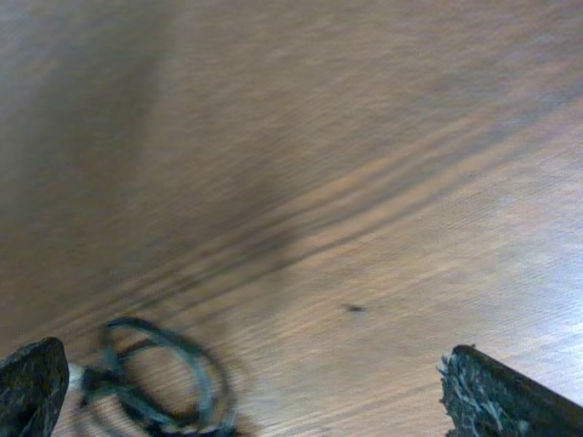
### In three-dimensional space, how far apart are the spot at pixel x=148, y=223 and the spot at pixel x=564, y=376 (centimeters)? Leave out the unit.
19.8

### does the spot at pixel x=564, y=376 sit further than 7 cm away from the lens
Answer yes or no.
yes

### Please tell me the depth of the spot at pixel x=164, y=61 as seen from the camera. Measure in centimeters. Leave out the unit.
20.2

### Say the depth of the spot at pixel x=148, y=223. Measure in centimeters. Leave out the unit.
20.7

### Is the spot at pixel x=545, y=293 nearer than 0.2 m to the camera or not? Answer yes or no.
yes

